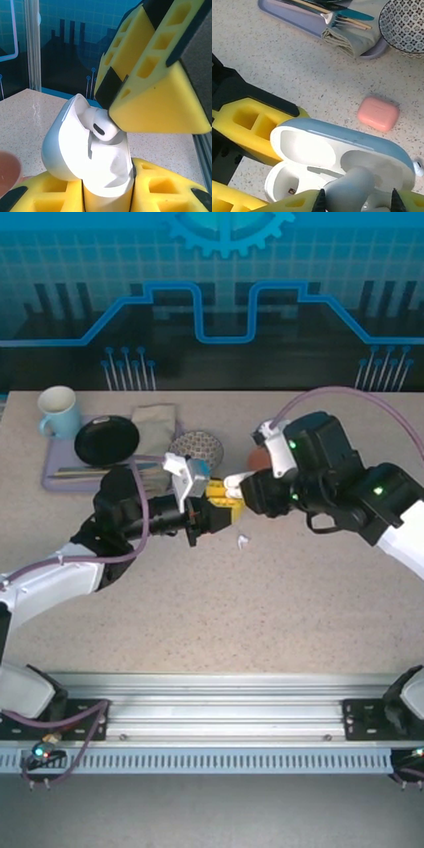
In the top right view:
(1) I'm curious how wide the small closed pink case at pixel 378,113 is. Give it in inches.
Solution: 2.4 in
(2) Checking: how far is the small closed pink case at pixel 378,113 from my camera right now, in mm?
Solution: 388 mm
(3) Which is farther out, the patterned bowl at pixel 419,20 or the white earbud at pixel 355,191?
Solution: the patterned bowl
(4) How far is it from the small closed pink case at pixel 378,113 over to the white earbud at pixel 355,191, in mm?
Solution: 296 mm
